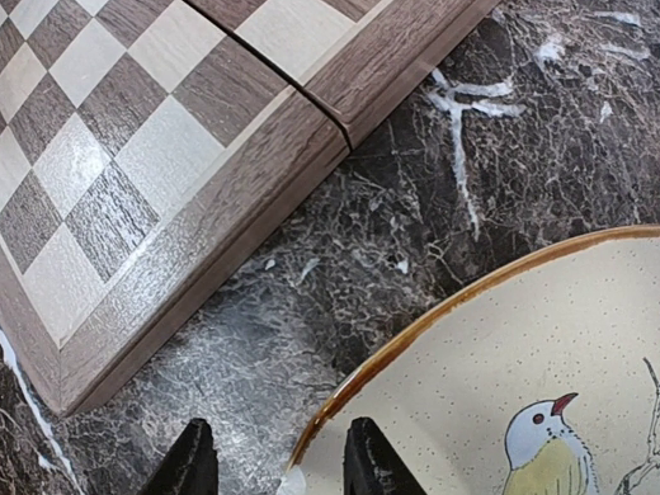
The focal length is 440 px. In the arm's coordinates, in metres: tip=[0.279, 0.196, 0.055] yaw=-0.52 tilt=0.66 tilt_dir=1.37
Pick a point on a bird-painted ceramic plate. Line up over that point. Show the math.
Bird-painted ceramic plate: at (565, 353)
Spot straight below the gripper: (314, 396)
Offset right in the image ≈ 0.080 m
Offset up in the image ≈ 0.013 m
Image right, in the arm's axes = (cos(yaw), sin(yaw)) = (cos(-0.52), sin(-0.52)) = (0.868, -0.497)
Image up, in the arm's axes = (-sin(yaw), cos(yaw)) = (0.497, 0.868)
Move = offset right × image right + offset up × image up = 0.080 × (0.868, -0.497) + 0.013 × (0.497, 0.868) = (0.076, -0.028) m
Goal = tip + move = (0.279, 0.196) + (0.076, -0.028) = (0.355, 0.168) m
Distance to move = √(0.076² + (-0.028)²) = 0.081 m
Already lined up (within 0.02 m)? 0.081 ≥ 0.02, so no
